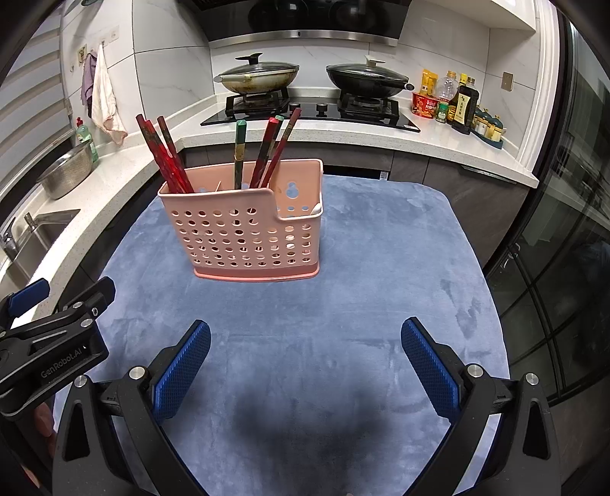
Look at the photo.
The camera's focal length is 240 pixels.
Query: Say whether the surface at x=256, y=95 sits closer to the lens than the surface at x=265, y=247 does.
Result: no
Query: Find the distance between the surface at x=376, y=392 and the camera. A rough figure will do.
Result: 22 centimeters
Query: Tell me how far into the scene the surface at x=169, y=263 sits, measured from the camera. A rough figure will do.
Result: 34 centimeters
